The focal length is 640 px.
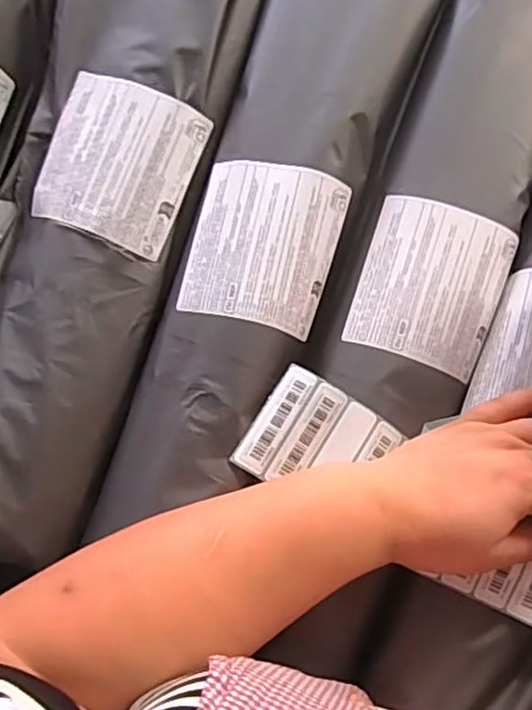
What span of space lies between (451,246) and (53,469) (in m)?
0.287

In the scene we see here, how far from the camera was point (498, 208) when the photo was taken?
1.420 ft

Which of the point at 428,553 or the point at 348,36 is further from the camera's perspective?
the point at 348,36

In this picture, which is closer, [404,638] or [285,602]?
[285,602]

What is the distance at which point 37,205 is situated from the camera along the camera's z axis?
1.516ft

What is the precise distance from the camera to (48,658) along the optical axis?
0.948ft

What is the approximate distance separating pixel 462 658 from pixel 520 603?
0.164 feet

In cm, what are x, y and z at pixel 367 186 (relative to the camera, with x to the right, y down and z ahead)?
(6.8, -10.2, 45.3)

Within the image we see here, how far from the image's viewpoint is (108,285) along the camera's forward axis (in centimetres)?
43.9

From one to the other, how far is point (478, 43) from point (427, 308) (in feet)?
0.582

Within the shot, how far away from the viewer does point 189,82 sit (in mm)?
467

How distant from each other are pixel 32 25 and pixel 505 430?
41.6 cm

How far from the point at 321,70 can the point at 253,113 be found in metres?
0.049

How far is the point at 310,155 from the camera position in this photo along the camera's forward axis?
43.5cm

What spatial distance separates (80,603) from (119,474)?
12.4 centimetres

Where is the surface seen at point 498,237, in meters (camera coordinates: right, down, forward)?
(0.148, -0.069, 0.429)

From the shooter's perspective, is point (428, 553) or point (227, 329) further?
point (227, 329)

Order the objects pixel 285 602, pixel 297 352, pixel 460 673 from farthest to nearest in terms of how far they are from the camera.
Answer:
pixel 297 352 > pixel 460 673 > pixel 285 602

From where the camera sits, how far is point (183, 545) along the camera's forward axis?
317mm

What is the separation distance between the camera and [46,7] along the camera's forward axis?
0.512 meters

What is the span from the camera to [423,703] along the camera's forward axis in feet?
1.161

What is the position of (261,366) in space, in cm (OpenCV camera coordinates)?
(-0.2, 1.1, 40.8)

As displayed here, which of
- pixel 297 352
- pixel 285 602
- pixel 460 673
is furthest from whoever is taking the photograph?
pixel 297 352
